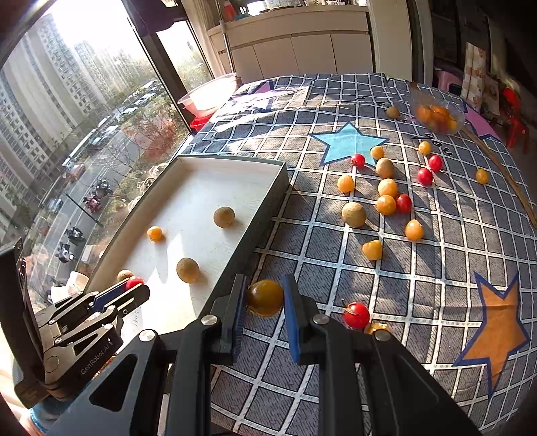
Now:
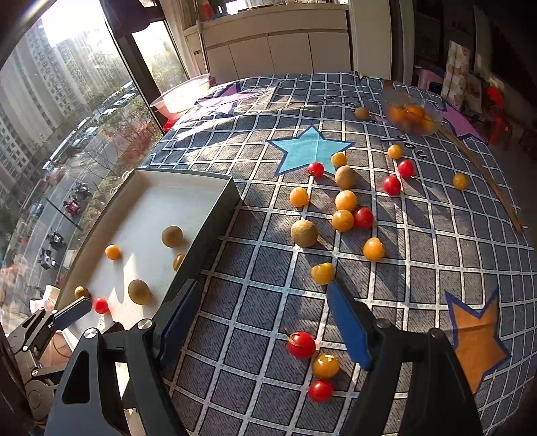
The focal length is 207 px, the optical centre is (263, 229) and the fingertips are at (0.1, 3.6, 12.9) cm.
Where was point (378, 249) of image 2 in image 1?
[418, 230]
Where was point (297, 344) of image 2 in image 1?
[355, 313]
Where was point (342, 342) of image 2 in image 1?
[391, 314]
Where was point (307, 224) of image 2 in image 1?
[358, 206]
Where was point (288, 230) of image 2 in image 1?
[338, 212]
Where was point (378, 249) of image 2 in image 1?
[418, 229]
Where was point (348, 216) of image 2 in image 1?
[392, 201]
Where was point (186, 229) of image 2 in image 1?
[238, 210]
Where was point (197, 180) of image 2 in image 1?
[245, 166]
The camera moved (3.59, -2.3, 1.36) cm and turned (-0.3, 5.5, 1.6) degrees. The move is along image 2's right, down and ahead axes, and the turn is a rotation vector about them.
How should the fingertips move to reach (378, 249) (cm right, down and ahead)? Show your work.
In image 1: (418, 230)
Lens distortion: too large to triangulate
Depth ≈ 16.6 cm
Right of the camera ≈ 10.5 cm
Down from the camera ≈ 1.9 cm
From the fingertips = (right, down, depth) - fingertips = (10.5, 1.9, 16.6) - (0.1, 3.6, 12.9) = (10.4, -1.7, 3.7) cm
Between the fingers? no
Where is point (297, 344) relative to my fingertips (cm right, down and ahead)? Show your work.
In image 1: (355, 313)
Lens distortion: too large to triangulate
Depth ≈ 14.0 cm
Right of the camera ≈ 2.6 cm
Down from the camera ≈ 8.9 cm
From the fingertips = (right, down, depth) - fingertips = (2.6, 8.9, 14.0) - (0.1, 3.6, 12.9) = (2.5, 5.3, 1.1) cm
Between the fingers? no
